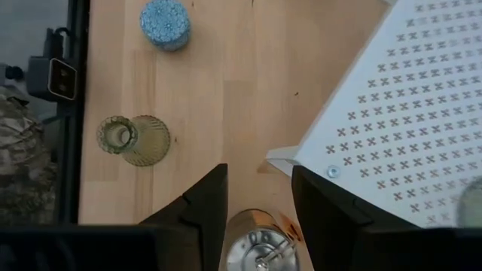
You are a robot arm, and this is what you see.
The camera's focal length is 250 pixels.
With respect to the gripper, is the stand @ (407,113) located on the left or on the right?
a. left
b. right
b. right

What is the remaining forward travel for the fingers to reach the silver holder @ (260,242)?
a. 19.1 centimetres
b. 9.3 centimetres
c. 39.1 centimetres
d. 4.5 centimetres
b. 9.3 centimetres

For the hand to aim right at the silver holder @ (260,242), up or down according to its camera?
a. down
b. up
a. down

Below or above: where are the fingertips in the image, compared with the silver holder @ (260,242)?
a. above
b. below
a. above

